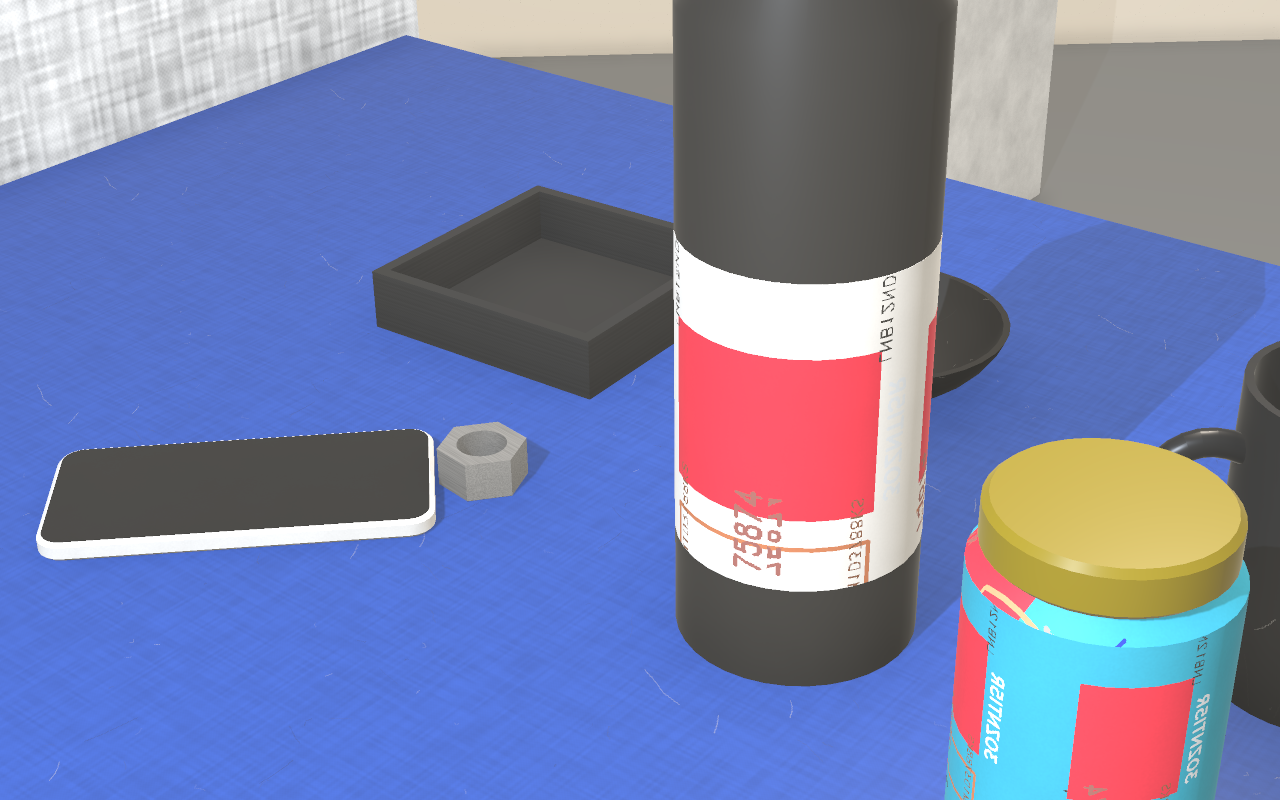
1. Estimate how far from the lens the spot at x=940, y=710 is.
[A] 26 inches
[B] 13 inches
A
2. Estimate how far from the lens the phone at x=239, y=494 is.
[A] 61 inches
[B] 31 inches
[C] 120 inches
B
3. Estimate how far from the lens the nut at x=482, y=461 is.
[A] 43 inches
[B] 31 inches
B
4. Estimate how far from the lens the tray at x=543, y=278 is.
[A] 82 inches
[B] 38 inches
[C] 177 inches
B
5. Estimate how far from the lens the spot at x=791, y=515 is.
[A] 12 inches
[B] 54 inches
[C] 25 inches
C
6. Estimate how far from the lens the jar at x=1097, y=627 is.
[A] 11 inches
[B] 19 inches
B
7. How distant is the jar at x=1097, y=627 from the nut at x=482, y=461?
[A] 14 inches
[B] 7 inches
A
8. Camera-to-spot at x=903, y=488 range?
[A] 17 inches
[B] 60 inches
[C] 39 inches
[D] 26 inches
D
